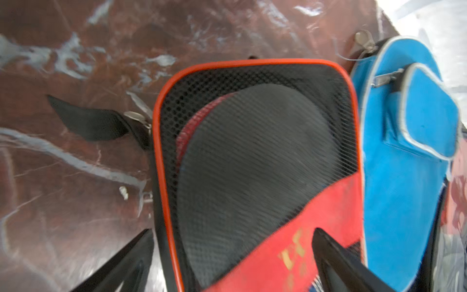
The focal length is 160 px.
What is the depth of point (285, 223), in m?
0.12
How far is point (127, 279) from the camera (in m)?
0.08
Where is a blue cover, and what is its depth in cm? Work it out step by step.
Location: (409, 114)
Endpoints: (401, 37), (419, 266)
Apparent span = sqrt((419 - 401)**2 + (266 - 37)**2) = 230 px
True span ~ 25.7 cm
Distance = focal length * true span / apparent span = 160 * 25.7 / 230 = 17.9 cm
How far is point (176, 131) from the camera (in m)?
0.09
